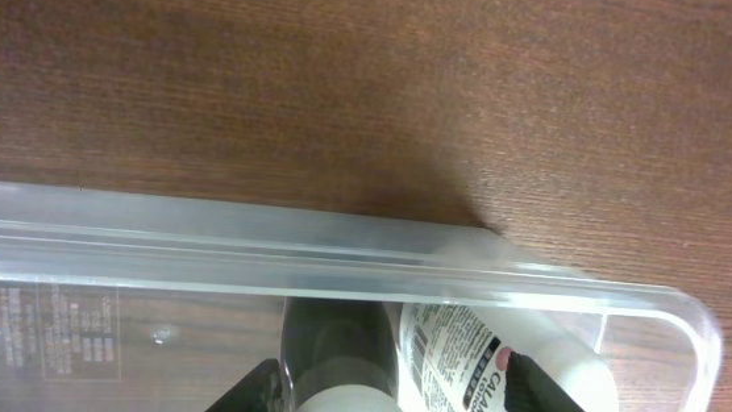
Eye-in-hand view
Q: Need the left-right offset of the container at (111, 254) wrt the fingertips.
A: 0.050 m to the left.
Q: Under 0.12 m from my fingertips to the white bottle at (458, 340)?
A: Yes.
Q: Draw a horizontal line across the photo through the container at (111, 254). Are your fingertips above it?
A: No.
